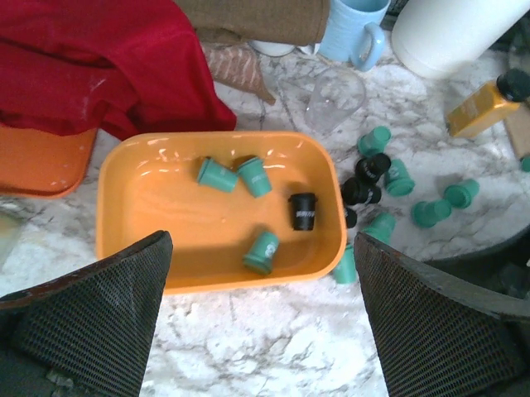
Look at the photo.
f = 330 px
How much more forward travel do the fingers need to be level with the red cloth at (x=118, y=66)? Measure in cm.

The red cloth at (x=118, y=66) is 23.1 cm ahead.

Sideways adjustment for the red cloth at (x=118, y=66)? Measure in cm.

Best guess: 14.2 cm to the left.

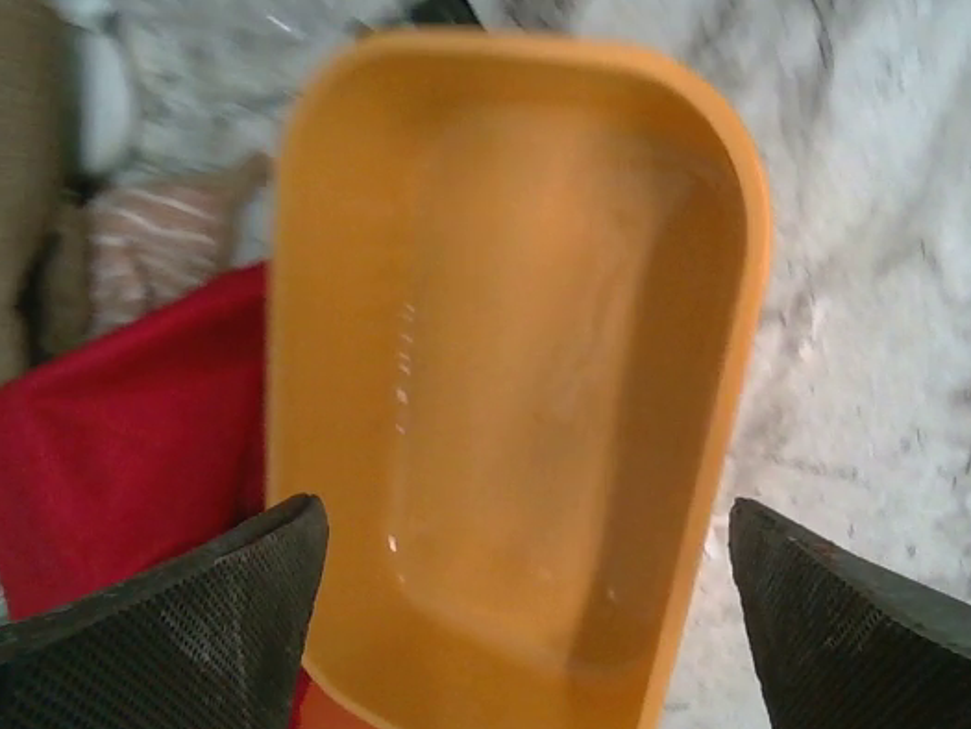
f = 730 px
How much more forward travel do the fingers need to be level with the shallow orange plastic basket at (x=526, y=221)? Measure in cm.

The shallow orange plastic basket at (x=526, y=221) is 14.6 cm ahead.

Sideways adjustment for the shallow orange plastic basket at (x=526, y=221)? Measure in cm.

Best guess: 0.4 cm to the right.

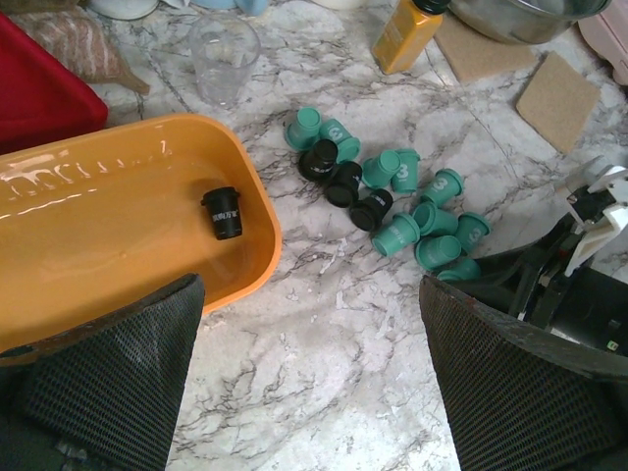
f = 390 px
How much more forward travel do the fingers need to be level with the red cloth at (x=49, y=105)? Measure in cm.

The red cloth at (x=49, y=105) is 22.0 cm ahead.

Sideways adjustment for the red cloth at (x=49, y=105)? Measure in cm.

Best guess: 22.5 cm to the left.

